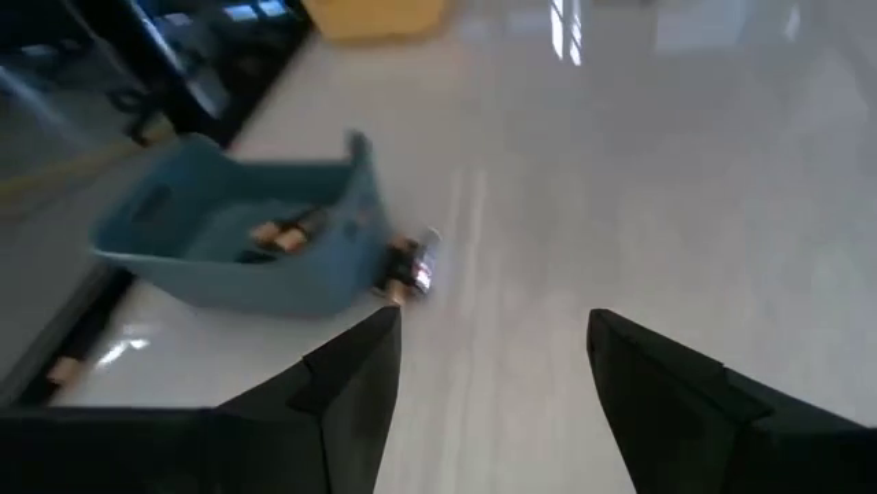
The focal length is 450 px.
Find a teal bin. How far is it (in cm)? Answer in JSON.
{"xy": [171, 235], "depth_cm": 30.2}
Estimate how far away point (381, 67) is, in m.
0.429
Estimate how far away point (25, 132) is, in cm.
263.7
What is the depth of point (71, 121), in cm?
262.2
